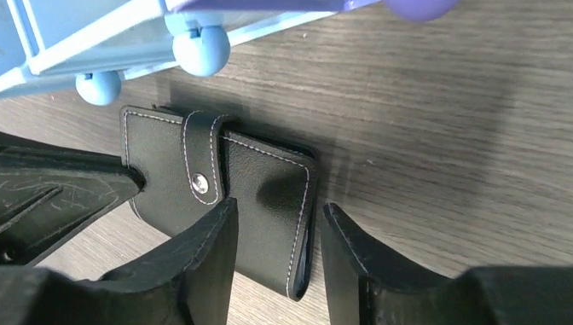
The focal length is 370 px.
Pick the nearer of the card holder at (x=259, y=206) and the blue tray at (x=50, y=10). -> The blue tray
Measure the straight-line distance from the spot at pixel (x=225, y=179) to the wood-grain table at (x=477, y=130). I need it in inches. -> 4.1 inches
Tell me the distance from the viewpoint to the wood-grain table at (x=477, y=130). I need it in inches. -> 4.6 inches
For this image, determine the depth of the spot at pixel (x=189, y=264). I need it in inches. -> 3.2 inches
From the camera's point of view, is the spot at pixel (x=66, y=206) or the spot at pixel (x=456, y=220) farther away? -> The spot at pixel (x=66, y=206)
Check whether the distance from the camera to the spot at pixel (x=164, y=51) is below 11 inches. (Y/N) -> Y
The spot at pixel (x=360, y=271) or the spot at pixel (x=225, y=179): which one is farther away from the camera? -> The spot at pixel (x=225, y=179)
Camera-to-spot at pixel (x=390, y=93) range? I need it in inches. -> 5.1 inches
